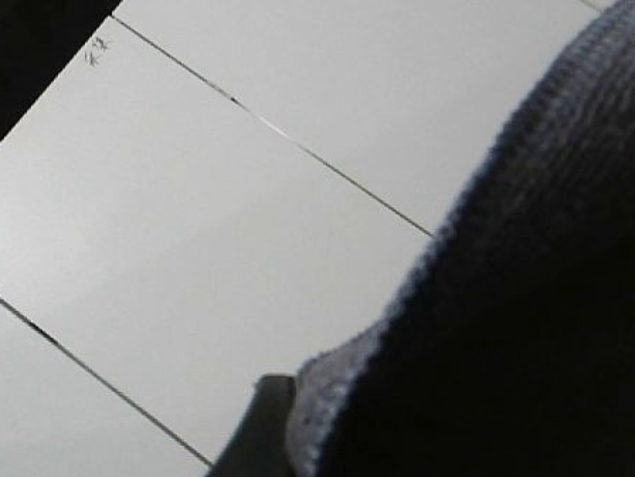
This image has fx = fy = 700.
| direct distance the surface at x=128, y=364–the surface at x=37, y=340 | 0.12 meters |
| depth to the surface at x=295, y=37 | 0.94 meters |
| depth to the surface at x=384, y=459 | 0.09 meters |
